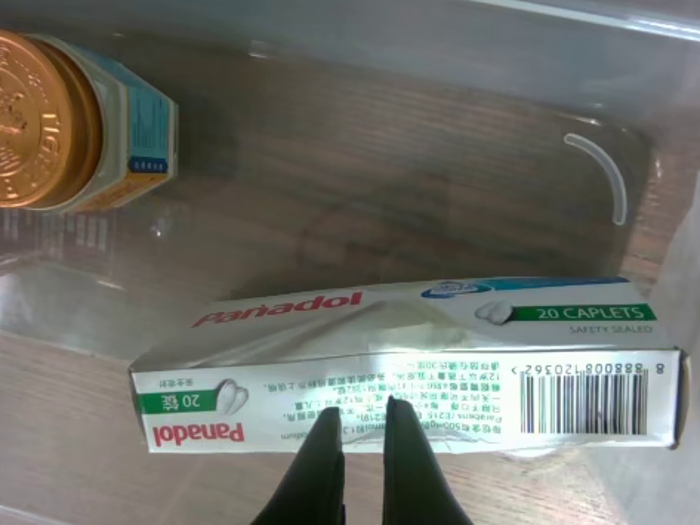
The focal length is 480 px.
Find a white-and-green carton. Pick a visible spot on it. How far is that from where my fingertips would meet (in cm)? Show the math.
Where the fingertips would meet: at (343, 433), depth ≈ 9.5 cm
White-and-green carton: at (532, 363), depth ≈ 10.3 cm
Ahead = object depth - fingertip depth = 10.3 - 9.5 = 0.8 cm
Right of the fingertips ≈ 4.0 cm
Down from the fingertips ≈ -1.2 cm
Straight-line distance = sqrt(ahead^2 + right^2 + down^2) = sqrt(0.8^2 + 4.0^2 + (-1.2)^2) = 4.3 cm
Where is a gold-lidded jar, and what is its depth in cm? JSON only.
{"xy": [9, 108], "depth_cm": 10.5}
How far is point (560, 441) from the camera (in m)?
0.106
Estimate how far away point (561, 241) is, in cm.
14.9
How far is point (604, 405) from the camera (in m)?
0.103
